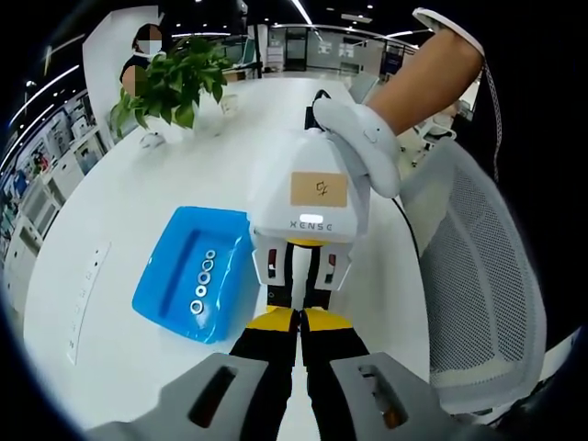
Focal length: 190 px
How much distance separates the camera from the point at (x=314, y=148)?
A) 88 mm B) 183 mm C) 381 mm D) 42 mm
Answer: A)
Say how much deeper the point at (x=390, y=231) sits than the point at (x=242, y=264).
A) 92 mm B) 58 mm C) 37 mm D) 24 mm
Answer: B)
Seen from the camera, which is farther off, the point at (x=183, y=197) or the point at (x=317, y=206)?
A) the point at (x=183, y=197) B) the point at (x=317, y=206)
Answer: A)
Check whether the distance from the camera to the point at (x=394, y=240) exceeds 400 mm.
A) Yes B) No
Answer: B)
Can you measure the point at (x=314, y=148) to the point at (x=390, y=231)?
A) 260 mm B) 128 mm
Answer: A)
